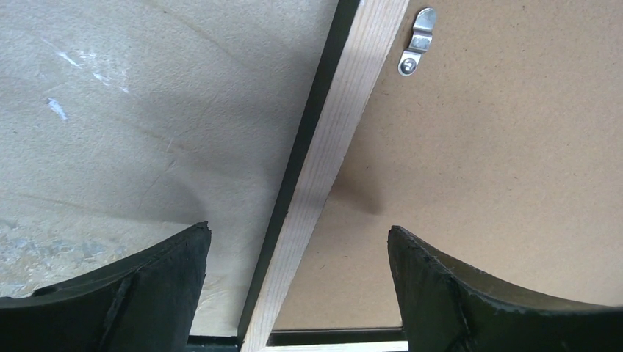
Question: What side-to-side motion aligns the claw with the brown backing board at (483, 164)?
Answer: right 0.096 meters

Question: Determine the axial distance between the fingertips and the brown backing board at (483, 164).
Answer: 0.035 meters

